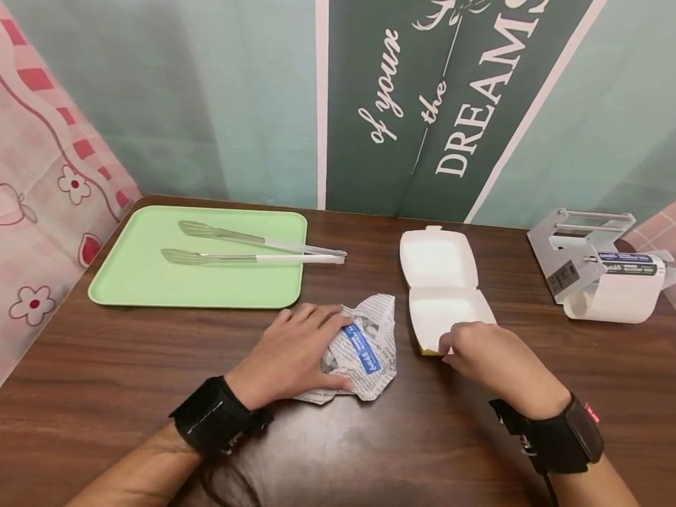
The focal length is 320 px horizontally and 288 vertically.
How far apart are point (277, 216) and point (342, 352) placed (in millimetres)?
301

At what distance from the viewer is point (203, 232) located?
1.853ft

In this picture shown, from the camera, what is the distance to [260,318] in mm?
489

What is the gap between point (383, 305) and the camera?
476mm

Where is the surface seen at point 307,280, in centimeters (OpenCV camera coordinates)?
(-5.1, 5.0, 54.9)

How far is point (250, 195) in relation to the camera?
0.64 meters

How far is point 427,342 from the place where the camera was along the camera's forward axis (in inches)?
17.08

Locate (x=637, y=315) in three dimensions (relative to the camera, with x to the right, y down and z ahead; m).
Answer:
(0.466, 0.107, 0.475)

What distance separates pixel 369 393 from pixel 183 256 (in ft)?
1.18

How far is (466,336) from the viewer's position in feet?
1.16

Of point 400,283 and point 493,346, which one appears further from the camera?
point 400,283

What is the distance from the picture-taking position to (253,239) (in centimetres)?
56.2

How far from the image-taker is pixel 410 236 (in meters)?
0.56

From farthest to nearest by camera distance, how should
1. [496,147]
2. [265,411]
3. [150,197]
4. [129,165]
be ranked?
[150,197]
[129,165]
[496,147]
[265,411]

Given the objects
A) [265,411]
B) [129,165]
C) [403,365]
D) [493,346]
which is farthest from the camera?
[129,165]

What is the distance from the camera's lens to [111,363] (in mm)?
445

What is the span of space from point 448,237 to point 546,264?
0.626 ft

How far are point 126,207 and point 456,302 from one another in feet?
2.04

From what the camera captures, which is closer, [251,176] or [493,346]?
[493,346]

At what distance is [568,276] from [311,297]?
42.4 centimetres

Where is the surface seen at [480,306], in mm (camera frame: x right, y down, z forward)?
(221, 91, 491)

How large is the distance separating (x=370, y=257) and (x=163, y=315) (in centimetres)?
33.9

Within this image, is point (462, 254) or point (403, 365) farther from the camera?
point (462, 254)
